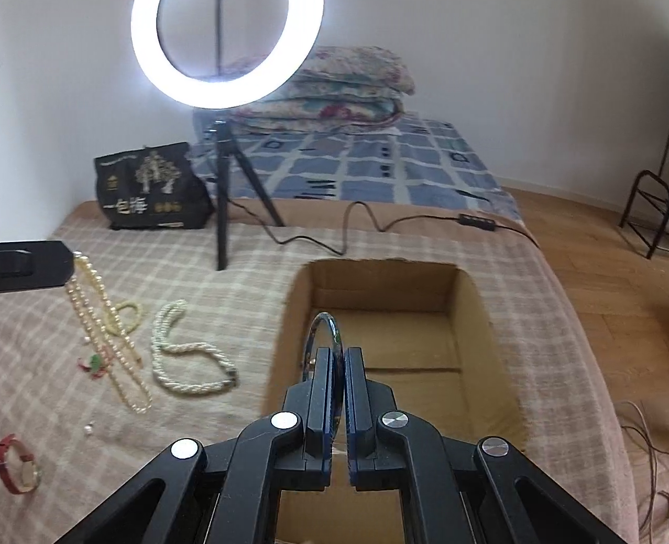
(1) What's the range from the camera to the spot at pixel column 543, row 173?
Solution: It's about 140.7 cm away.
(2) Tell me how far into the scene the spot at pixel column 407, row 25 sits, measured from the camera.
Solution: The depth is 111.8 cm.
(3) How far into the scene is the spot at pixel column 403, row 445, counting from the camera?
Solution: 6.9 cm.
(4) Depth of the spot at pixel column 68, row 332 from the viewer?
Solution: 31.1 cm from the camera.
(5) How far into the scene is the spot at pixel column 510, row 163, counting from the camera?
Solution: 142.7 cm.
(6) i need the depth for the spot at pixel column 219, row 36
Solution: Close to 29.1 cm.
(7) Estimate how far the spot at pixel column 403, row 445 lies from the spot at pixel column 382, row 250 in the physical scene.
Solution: 38.6 cm or so.
